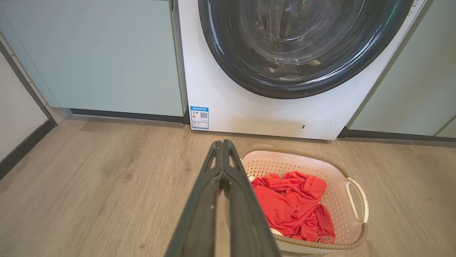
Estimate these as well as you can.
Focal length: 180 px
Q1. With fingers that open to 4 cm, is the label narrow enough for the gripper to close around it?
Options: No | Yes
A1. No

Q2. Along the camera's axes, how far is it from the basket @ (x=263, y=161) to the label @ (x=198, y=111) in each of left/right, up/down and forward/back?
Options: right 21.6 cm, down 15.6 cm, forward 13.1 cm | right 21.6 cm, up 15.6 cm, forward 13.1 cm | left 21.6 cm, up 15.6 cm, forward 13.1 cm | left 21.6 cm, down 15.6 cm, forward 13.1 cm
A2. left 21.6 cm, up 15.6 cm, forward 13.1 cm

